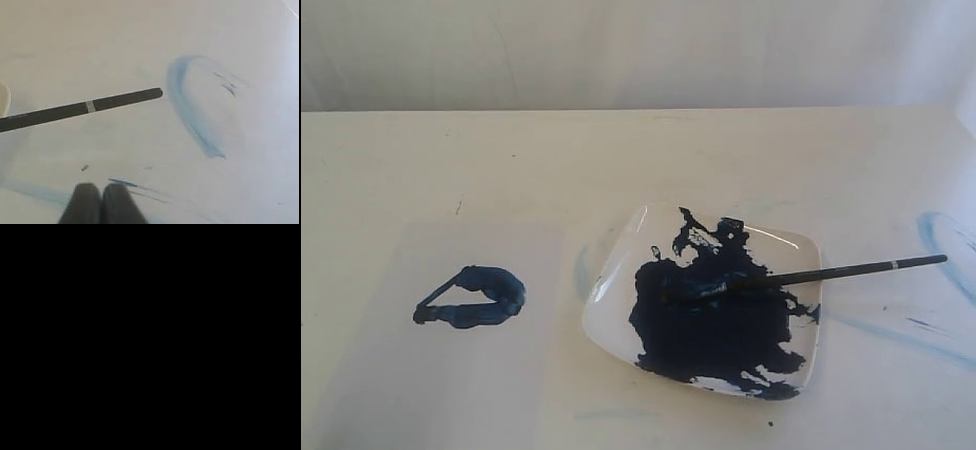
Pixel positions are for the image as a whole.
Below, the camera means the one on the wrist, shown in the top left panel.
In terms of depth, which comes first from the camera: the black-handled brush near (30, 118) or point (11, 222)?
=> point (11, 222)
Check if point (155, 204) is closer to camera than point (158, 78). Return a boolean.
=> true
how about point (136, 148), is it farther than 300 mm from the camera
Return a boolean.
=> true
What's the camera depth reading for point (235, 124)?
=> about 409 mm
Is the separation between point (183, 34) and the camera under 240 mm? Return a boolean.
=> false
Where along the depth axis is point (281, 51), counting from the camera?
=> about 516 mm
